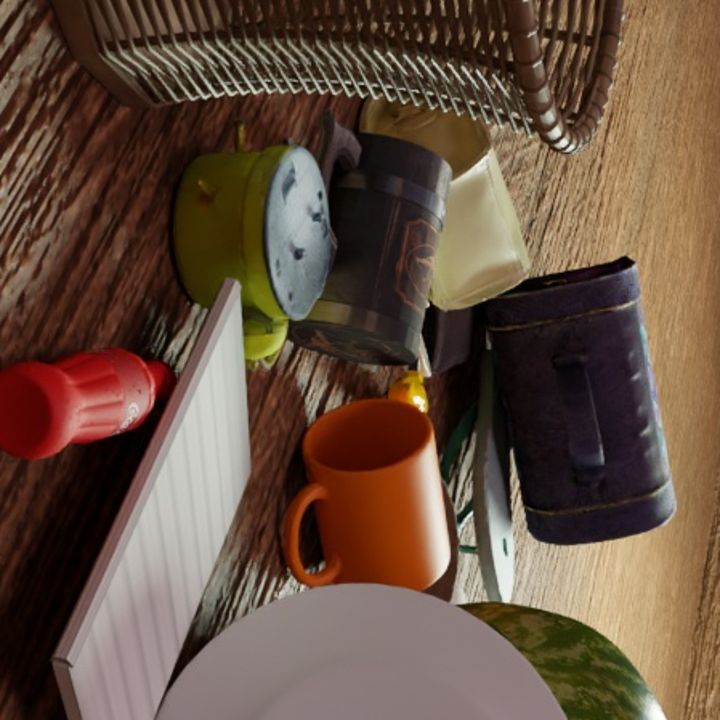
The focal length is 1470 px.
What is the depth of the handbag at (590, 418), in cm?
118.4
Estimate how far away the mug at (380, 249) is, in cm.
79.8
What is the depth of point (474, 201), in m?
0.901
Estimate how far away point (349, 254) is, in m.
0.867
